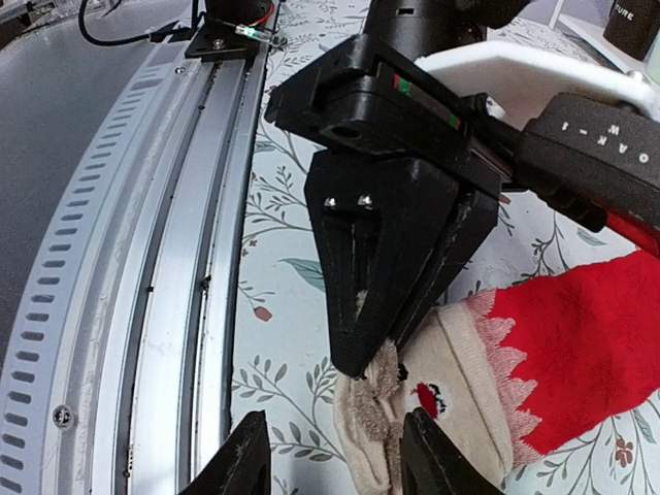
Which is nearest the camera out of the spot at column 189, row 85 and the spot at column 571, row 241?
the spot at column 571, row 241
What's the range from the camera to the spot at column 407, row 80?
about 9.3cm
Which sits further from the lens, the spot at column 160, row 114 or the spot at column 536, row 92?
the spot at column 160, row 114
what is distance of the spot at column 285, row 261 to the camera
about 16.8cm
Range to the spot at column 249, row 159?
about 20.8cm
